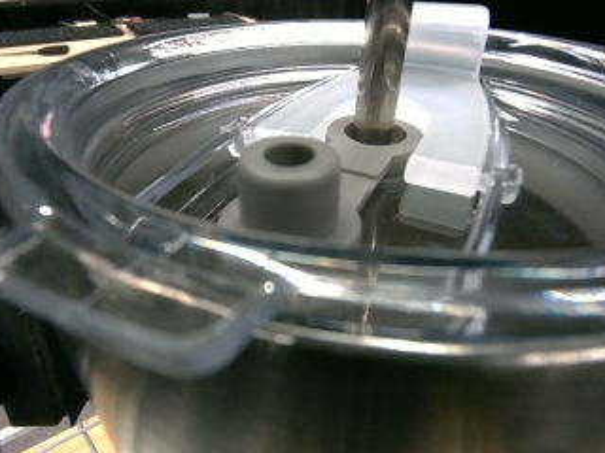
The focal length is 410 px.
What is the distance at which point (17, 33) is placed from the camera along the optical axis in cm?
133.1

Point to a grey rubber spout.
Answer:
(290,185)

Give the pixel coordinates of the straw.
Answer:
[382,65]

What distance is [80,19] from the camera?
1.50 meters

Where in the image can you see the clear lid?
(193, 284)

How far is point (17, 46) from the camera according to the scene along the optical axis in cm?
122.2

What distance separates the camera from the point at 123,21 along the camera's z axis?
1.50 m
